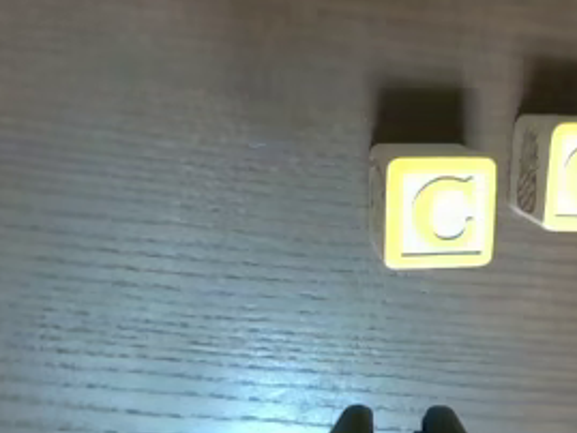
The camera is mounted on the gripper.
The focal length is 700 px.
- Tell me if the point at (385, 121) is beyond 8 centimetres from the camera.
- yep
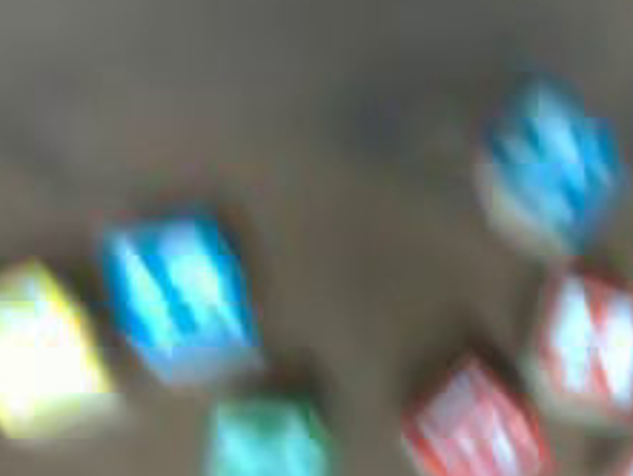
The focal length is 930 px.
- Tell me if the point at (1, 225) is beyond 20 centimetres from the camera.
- yep
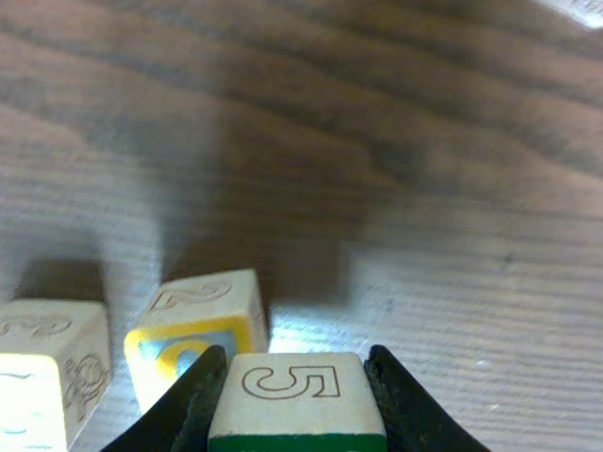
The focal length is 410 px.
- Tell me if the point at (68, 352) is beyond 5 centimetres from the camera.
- yep
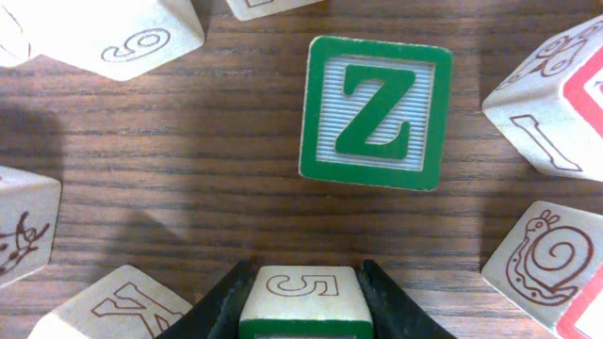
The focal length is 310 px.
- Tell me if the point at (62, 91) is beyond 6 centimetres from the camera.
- yep
